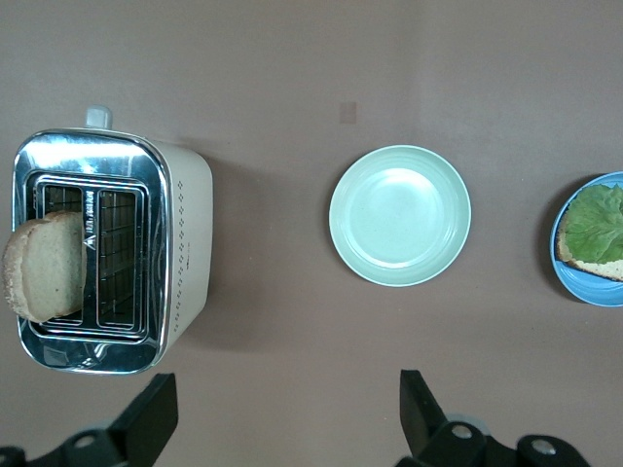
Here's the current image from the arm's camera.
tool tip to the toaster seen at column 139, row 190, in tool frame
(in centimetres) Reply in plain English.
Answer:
15.7 cm left, 9.0 cm up and 20.3 cm forward, relative to the hand.
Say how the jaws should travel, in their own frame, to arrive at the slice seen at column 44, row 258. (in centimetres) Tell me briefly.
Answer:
It's 24.1 cm left, 2.7 cm up and 18.5 cm forward.
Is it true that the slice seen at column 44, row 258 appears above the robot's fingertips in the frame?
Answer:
Yes.
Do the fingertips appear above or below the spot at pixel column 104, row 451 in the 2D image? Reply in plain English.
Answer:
In the 2D image, the fingertips are above the spot at pixel column 104, row 451.
